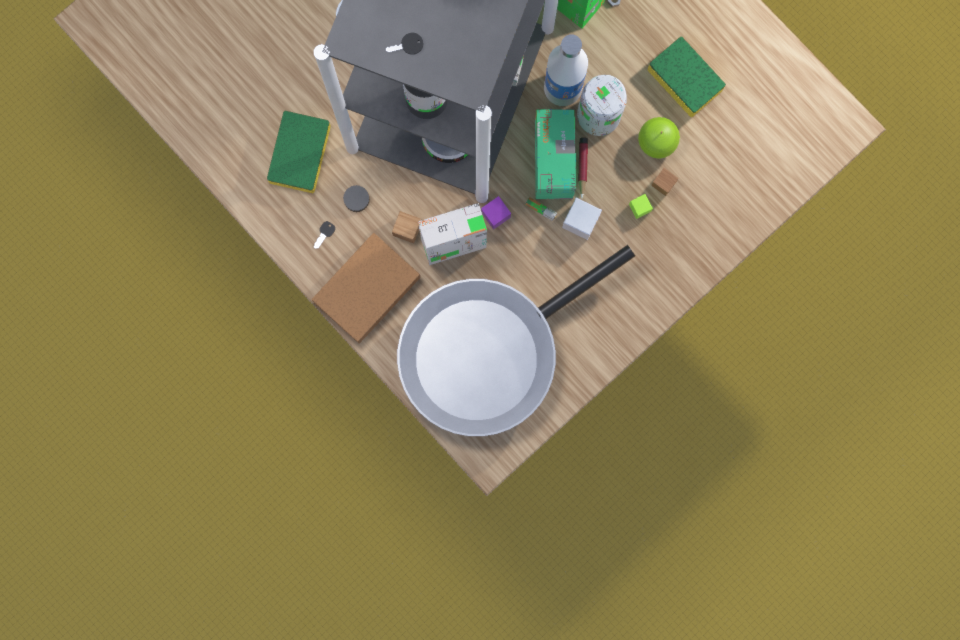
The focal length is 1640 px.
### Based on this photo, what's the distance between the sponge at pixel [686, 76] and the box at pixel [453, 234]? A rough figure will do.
0.5 m.

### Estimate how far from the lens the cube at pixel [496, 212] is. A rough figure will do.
2.5 m.

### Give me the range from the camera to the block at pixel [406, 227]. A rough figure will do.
2.5 m.

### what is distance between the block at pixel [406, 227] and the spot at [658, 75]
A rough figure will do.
0.5 m.

